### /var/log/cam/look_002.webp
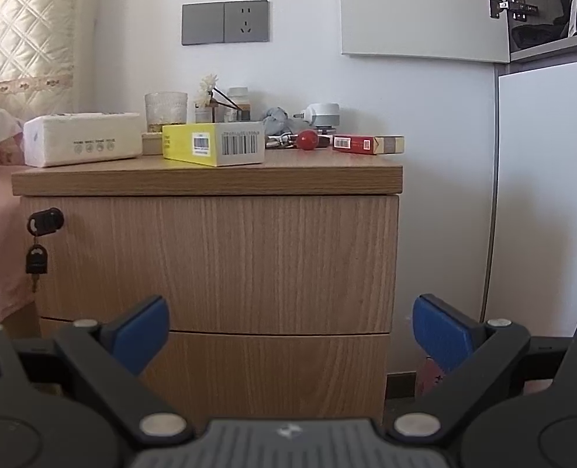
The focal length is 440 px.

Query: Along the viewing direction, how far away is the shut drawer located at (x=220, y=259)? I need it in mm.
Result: 417mm
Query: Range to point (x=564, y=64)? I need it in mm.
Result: 577mm
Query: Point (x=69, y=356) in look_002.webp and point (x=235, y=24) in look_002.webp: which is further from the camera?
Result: point (x=235, y=24) in look_002.webp
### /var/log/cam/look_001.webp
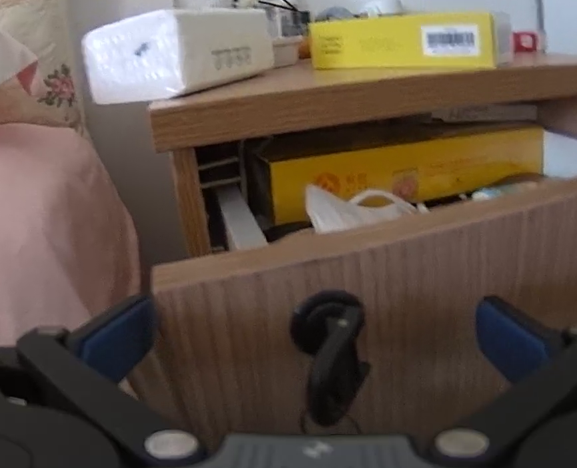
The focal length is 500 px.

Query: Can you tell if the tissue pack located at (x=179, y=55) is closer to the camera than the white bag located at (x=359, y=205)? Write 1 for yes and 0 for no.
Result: 1
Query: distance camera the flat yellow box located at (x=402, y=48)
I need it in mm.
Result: 351mm
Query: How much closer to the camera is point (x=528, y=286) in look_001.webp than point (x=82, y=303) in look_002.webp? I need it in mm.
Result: 285mm
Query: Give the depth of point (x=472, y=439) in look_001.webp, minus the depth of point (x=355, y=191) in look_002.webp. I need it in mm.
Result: -327mm
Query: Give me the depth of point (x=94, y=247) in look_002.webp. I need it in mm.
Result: 420mm
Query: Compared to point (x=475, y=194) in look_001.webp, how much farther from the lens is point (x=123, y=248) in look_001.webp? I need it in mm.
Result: 66mm
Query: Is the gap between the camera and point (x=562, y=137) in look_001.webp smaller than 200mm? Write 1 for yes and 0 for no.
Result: 0
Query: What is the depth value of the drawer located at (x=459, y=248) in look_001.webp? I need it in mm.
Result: 140mm
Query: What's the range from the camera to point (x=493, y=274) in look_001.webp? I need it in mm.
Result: 146mm
